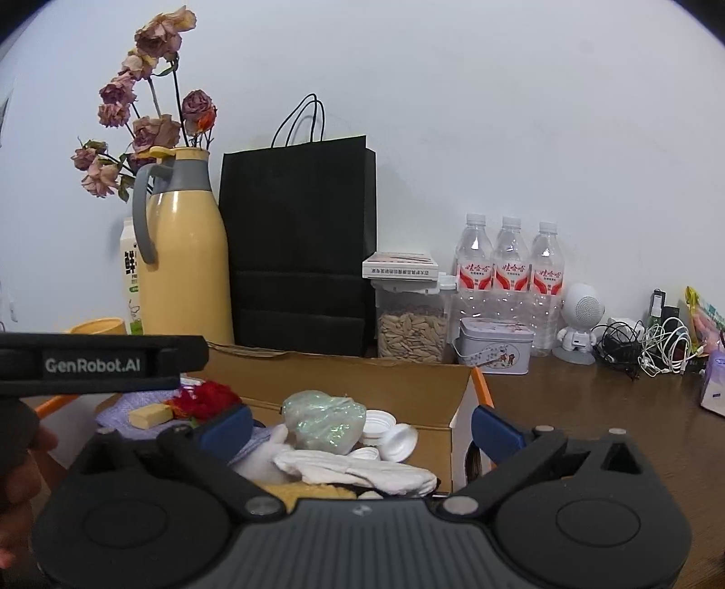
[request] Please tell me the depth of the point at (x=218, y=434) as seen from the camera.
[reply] 10.0 centimeters
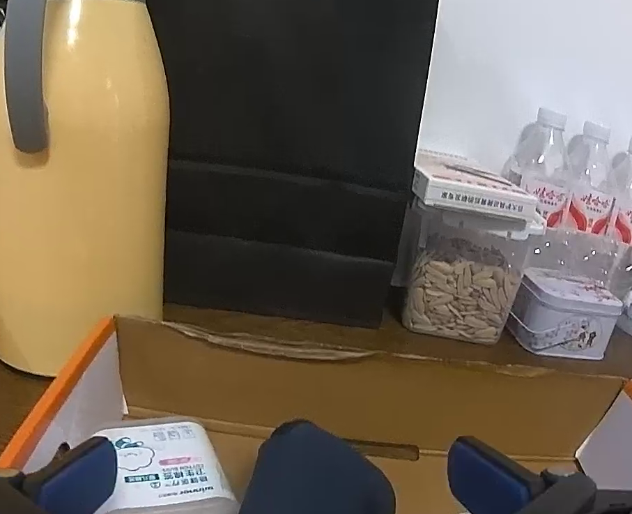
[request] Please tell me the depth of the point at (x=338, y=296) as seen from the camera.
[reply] 45.5 centimeters
